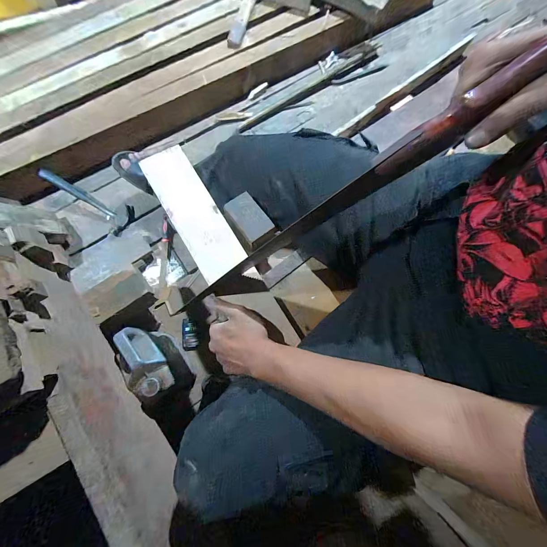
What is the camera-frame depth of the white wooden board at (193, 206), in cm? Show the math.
Edges: (156, 153), (228, 271)
Real size across the view ≈ 25.6 cm
Apparent size = √((228 - 156)² + (271 - 153)²) = 138 px
Focal length ≈ 270 px
Depth = focal length · real size / apparent size = 270 · 25.6 / 138 = 50.1 cm
